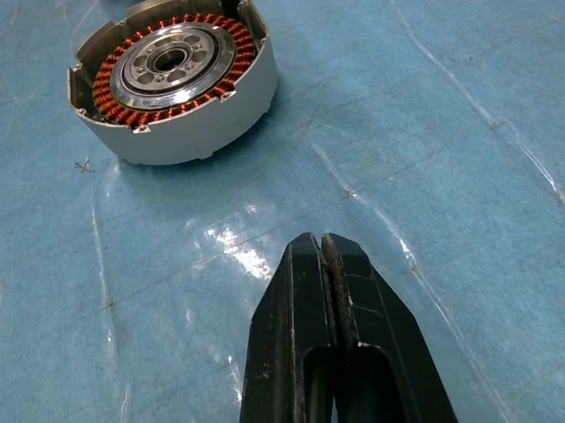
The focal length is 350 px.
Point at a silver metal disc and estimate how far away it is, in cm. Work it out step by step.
Pixel: (177, 62)
Edges: (113, 95), (230, 36)
Apparent size = √((230 − 113)² + (95 − 36)²) = 131 px
Physical size ≈ 6.0 cm
Depth = focal length × physical size ÷ apparent size = 350 × 6.0 ÷ 131 = 16.0 cm
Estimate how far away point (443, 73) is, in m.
0.172
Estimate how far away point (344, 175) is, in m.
0.151
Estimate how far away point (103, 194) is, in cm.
16.7
